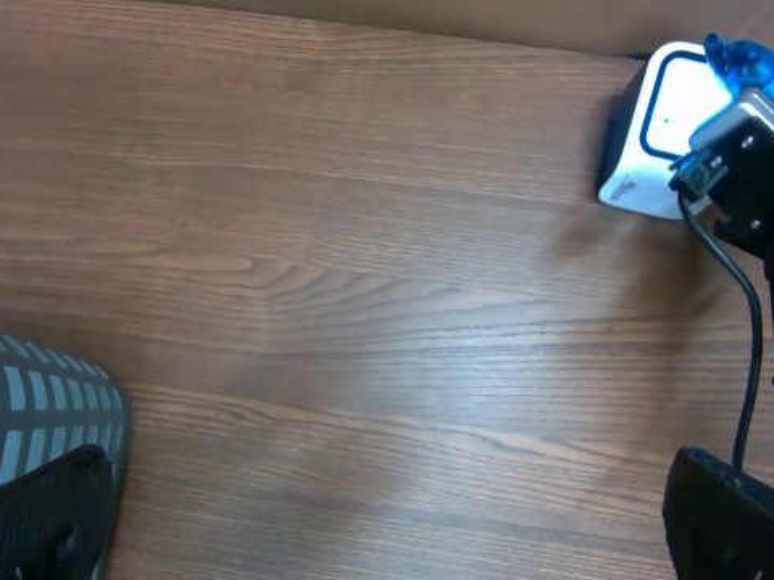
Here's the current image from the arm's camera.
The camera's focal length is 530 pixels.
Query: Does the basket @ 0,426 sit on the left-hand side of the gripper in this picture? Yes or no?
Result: yes
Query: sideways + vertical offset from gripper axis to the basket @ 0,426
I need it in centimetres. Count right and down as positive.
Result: -18.4, 9.7
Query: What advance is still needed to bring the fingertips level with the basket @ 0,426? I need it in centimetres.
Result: 12.5
